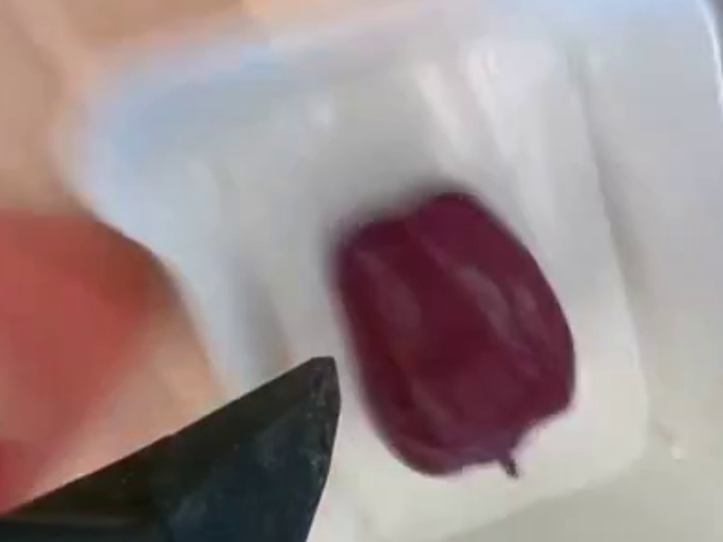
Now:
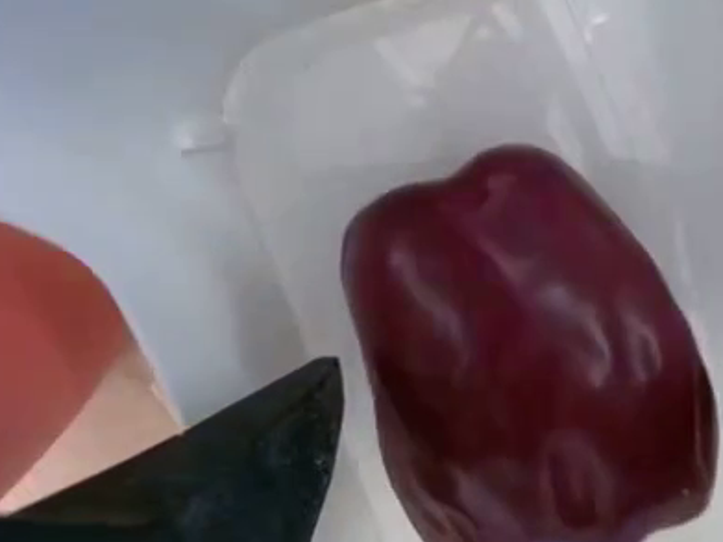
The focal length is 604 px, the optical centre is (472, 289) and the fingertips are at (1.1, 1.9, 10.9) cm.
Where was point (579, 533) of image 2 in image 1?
[492, 423]
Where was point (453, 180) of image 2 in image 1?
[413, 212]
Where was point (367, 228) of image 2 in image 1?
[358, 241]
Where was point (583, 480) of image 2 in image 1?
[495, 391]
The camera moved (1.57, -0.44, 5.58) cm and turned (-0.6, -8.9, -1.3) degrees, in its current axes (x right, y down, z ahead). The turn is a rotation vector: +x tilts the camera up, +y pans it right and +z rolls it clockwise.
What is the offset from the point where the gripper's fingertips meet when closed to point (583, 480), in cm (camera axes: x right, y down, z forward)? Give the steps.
In image 1: (495, 391)
Lens distortion: small
Corrected for the turn = (495, 391) rotated by (0.6, 8.9, 1.3) degrees = (588, 388)
Disparity in y = 388 - 480 = -92 px
Pixels from centre = 388 - 289 = 99 px
Depth = (focal length * move down - pixels from centre * move ahead) / disparity = (604 * (-0.44) - 99 * 5.58) / (-92) = (-265.76 - 552.42) / (-92) = -818.18 / (-92) = 8.9 cm
Right of the camera = (x - centre x) * depth / focal length = (583 - 472) * 8.9 / 604 = 1.6 cm
Down from the camera = (y - centre y) * depth / focal length = (480 - 289) * 8.9 / 604 = 2.8 cm
Offset = (right, down, depth) - fingertips = (1.6, 2.8, 8.9) - (1.1, 1.9, 10.9) = (0.5, 0.9, -2.0) cm
If I closed now, would that point be between the fingertips? yes
